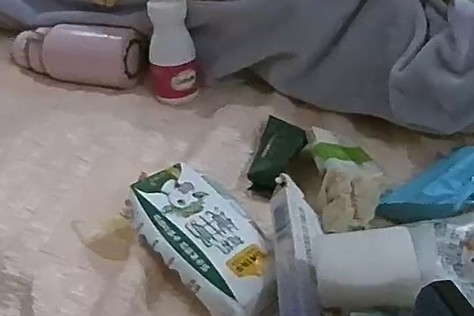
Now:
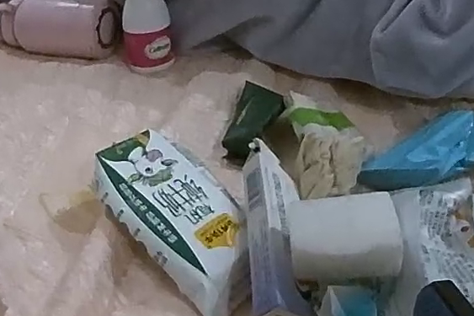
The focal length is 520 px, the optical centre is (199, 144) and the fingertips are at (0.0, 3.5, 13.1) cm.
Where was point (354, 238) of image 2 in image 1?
[375, 269]
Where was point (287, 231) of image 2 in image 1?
[313, 262]
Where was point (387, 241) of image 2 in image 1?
[405, 272]
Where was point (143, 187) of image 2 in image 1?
[176, 218]
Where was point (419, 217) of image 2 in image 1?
[434, 249]
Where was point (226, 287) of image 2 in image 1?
[254, 313]
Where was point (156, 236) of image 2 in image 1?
[189, 265]
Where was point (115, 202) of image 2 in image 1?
[150, 232]
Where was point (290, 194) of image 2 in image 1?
[314, 226]
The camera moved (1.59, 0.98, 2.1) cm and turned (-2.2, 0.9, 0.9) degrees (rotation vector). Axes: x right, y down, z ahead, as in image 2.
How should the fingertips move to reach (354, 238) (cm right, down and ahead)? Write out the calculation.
Match in image 1: (375, 269)
Lens distortion: too large to triangulate
Estimated depth ≈ 25.3 cm
Right of the camera ≈ 7.9 cm
Down from the camera ≈ 4.8 cm
Offset = (right, down, depth) − fingertips = (7.9, 4.8, 25.3) − (0.0, 3.5, 13.1) = (7.9, 1.3, 12.2) cm
Would closing now pinch that exact spot? no
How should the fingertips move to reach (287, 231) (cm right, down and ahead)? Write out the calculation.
Match in image 1: (313, 262)
Lens distortion: too large to triangulate
Estimated depth ≈ 29.2 cm
Right of the camera ≈ 5.1 cm
Down from the camera ≈ 5.0 cm
Offset = (right, down, depth) − fingertips = (5.1, 5.0, 29.2) − (0.0, 3.5, 13.1) = (5.1, 1.5, 16.1) cm
Would closing now pinch that exact spot? no
